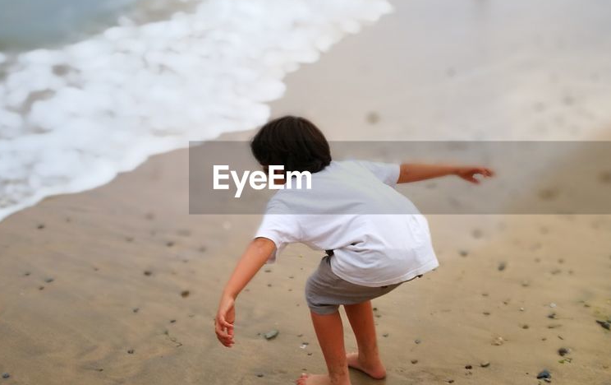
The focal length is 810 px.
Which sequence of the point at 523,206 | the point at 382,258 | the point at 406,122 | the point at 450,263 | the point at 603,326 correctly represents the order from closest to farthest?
1. the point at 382,258
2. the point at 603,326
3. the point at 450,263
4. the point at 523,206
5. the point at 406,122

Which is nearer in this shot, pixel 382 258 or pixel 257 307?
pixel 382 258

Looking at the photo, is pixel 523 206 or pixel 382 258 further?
pixel 523 206

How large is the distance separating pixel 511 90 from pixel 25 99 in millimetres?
4600

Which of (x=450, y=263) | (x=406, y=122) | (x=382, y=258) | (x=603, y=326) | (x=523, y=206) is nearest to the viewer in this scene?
(x=382, y=258)

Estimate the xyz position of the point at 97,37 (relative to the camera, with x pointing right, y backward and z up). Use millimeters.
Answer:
(-2375, -9329, 1772)

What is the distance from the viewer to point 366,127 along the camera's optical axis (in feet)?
22.9

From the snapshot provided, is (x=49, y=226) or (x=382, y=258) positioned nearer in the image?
(x=382, y=258)

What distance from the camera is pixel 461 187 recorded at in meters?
5.84

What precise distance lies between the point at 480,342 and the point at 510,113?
397cm

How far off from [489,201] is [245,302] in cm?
220

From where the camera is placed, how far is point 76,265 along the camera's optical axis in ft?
15.3

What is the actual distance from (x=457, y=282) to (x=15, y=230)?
2.70m

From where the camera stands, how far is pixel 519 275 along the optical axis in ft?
14.9

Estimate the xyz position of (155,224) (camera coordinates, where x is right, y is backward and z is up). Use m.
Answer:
(-0.95, -5.17, -0.20)

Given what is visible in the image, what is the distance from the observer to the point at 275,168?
3.05 meters

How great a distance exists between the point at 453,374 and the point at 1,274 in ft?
8.37

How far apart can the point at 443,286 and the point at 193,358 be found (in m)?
1.44

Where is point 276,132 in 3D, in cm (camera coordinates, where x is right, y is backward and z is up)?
(-11, -300, 22)

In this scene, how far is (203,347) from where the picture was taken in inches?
153

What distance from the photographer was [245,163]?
244 inches

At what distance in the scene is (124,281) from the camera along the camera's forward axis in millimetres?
4496

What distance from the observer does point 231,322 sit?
109 inches
